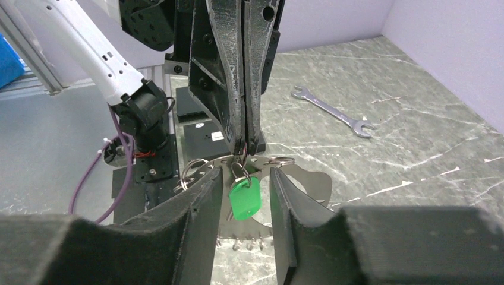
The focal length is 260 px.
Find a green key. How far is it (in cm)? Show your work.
Pixel: (243, 194)
Edges: (230, 201), (260, 195)
Span in the image = sqrt((260 - 230)^2 + (201 - 195)^2) = 31 px
Real span ≈ 2.0 cm
Depth = focal length * real span / span in the image = 260 * 2.0 / 31 = 16.8 cm
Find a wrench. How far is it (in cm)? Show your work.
Pixel: (301, 94)
Edges: (295, 87), (362, 128)
Span in the image = sqrt((362 - 295)^2 + (128 - 87)^2) = 79 px
Real span ≈ 20.0 cm
Depth = focal length * real span / span in the image = 260 * 20.0 / 79 = 65.8 cm
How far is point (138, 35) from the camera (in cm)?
27.8
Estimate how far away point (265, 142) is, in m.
0.53
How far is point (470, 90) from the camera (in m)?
0.62
